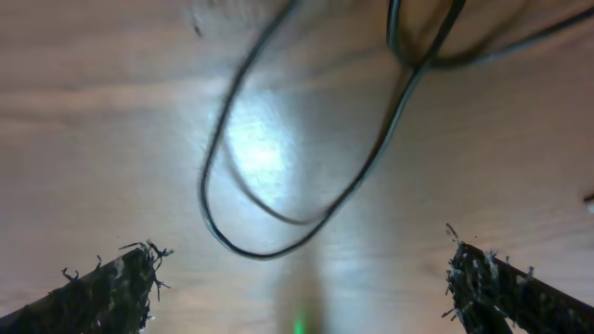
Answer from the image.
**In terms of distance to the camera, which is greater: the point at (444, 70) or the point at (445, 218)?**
the point at (445, 218)

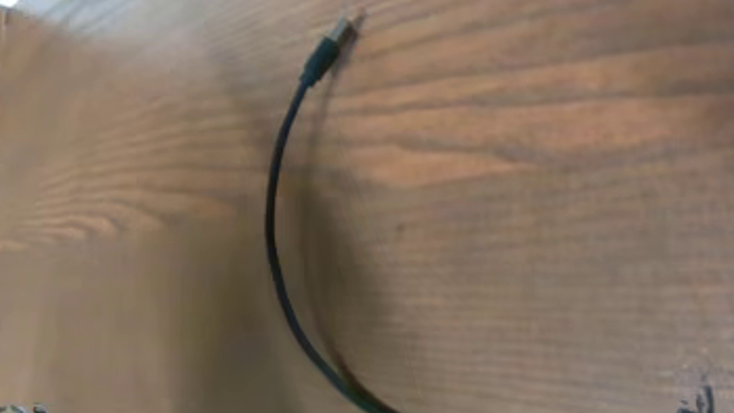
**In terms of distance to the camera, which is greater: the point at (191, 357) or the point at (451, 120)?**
the point at (191, 357)

